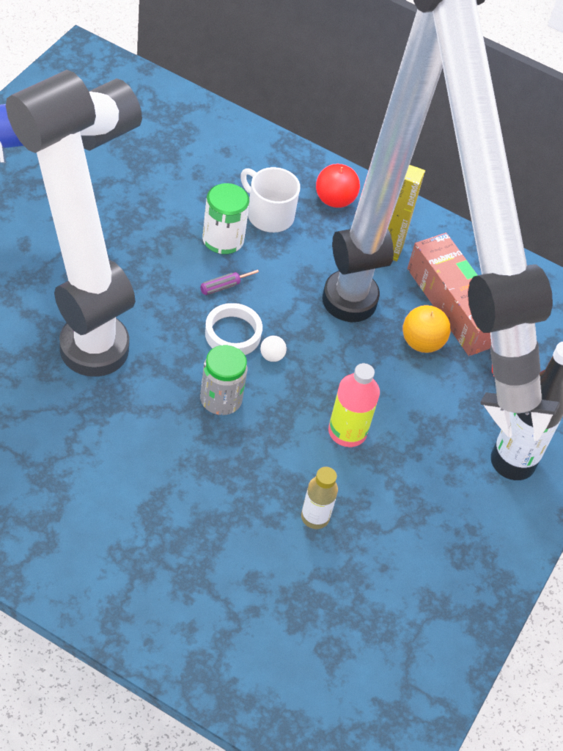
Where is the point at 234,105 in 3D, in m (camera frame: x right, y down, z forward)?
(-0.092, -0.524, 2.598)

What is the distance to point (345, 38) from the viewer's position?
2.678m

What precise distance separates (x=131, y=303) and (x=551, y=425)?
26.66 inches

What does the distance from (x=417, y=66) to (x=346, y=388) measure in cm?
51.0

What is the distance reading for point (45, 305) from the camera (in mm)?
2259

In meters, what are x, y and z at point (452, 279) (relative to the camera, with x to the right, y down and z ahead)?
(0.294, -0.166, 2.306)

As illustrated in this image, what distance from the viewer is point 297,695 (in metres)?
1.904

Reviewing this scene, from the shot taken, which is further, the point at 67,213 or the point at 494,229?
the point at 67,213

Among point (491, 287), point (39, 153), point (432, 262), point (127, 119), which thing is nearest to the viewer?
point (491, 287)

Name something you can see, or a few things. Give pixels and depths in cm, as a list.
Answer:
- bottle (522, 445): 208.5 cm

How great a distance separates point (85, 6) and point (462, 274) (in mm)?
1885

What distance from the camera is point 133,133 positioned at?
8.270 ft

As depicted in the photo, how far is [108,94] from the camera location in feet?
7.040

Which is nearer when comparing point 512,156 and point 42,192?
point 42,192

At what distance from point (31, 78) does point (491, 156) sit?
1202mm

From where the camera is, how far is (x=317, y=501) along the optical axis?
2.003m

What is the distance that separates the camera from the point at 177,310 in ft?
7.499

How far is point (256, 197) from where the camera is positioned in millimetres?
2367
